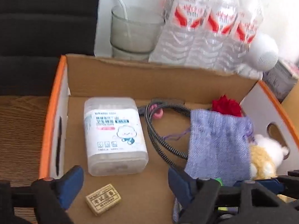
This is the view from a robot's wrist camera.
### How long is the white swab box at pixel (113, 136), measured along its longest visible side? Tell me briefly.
Roughly 0.09 m at its longest.

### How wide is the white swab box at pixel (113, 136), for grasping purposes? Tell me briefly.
The white swab box at pixel (113, 136): about 0.06 m.

